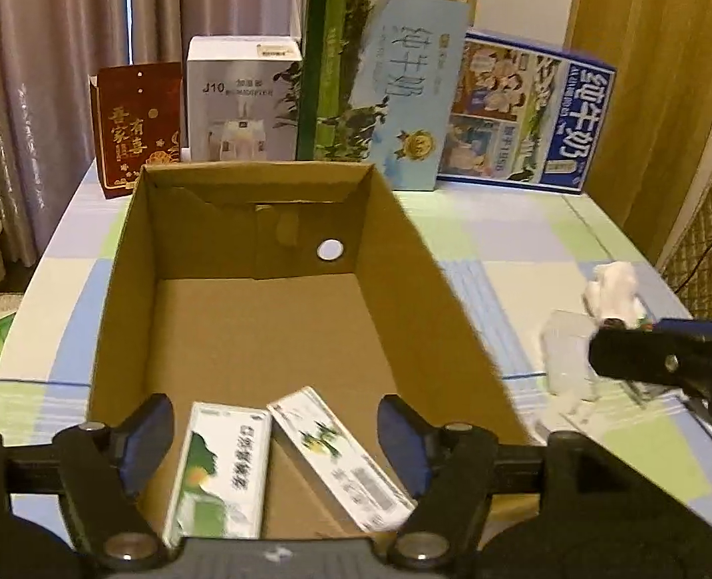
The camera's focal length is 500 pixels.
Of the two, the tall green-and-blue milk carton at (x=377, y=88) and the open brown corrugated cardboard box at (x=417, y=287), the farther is the tall green-and-blue milk carton.
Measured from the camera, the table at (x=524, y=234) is 0.651 m away.
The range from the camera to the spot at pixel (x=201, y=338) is 0.424 m.
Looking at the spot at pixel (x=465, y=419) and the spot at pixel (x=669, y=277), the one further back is the spot at pixel (x=669, y=277).
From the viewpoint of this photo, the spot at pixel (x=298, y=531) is 0.300 m away.
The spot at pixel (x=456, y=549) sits 0.062 m from the camera.
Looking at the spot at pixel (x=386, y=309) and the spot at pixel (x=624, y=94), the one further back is the spot at pixel (x=624, y=94).
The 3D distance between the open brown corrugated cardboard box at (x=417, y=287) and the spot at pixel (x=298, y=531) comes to 0.195 m.
